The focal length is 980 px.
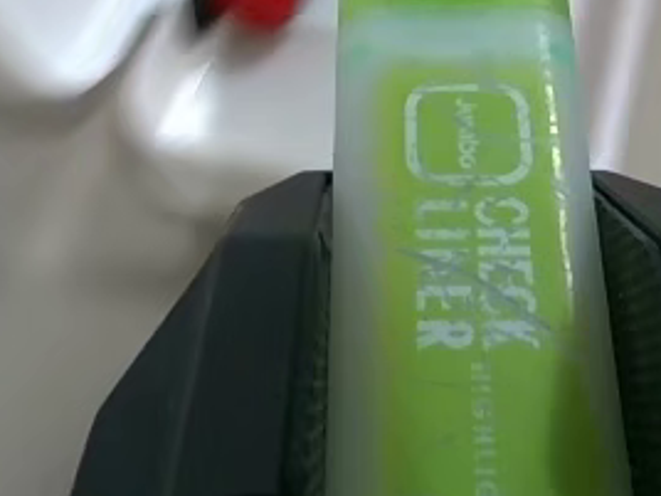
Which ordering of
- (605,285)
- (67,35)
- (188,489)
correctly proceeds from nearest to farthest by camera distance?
1. (188,489)
2. (605,285)
3. (67,35)

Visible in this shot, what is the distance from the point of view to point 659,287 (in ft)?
0.237

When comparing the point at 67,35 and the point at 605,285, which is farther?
the point at 67,35

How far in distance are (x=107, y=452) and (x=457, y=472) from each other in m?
0.026

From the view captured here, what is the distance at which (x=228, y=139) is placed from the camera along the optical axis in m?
0.172

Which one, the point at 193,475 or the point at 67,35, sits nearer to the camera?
the point at 193,475

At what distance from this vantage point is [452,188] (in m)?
0.084

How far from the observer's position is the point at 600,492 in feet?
0.243

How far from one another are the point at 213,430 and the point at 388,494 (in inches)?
0.69

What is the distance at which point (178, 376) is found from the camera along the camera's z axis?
69 millimetres

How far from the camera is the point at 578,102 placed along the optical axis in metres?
0.091

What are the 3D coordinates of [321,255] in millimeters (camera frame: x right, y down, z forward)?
(-1, 1, 85)

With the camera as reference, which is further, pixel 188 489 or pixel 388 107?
pixel 388 107

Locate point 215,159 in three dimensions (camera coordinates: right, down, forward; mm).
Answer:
(-20, -16, 170)

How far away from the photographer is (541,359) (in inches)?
3.02

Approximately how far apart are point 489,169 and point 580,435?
2.4cm

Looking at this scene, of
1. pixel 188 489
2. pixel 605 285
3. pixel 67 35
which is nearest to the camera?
pixel 188 489

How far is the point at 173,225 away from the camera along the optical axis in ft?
0.572

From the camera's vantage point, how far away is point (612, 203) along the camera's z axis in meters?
0.087

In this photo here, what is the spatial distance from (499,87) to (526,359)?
26 mm

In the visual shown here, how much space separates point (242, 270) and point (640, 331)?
0.031 m

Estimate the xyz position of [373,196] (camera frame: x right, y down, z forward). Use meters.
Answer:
(0.004, -0.005, 0.085)
